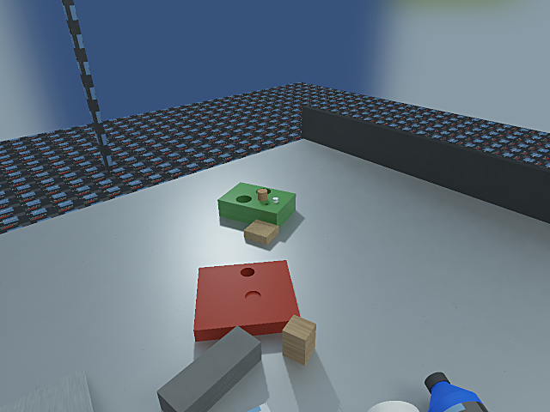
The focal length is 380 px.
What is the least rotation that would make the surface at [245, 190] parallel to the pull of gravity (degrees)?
90 deg

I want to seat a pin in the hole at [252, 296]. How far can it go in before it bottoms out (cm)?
0.4cm

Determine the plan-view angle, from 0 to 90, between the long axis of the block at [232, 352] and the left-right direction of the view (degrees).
49 deg

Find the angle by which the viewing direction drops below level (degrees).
29 deg

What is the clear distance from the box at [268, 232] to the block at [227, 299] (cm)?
9.4cm

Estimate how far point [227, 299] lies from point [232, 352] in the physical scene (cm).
12.7cm

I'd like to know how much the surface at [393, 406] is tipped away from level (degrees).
9 deg

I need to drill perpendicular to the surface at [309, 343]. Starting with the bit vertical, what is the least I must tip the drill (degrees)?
90 deg

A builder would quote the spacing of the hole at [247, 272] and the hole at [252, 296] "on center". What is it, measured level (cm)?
7.0cm

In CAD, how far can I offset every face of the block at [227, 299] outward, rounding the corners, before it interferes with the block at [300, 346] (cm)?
1.7cm

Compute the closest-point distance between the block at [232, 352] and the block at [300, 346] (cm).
3.3cm

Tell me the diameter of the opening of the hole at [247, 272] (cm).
2.8cm

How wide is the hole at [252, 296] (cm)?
2.9cm

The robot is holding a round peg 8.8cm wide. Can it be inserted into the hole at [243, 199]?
no

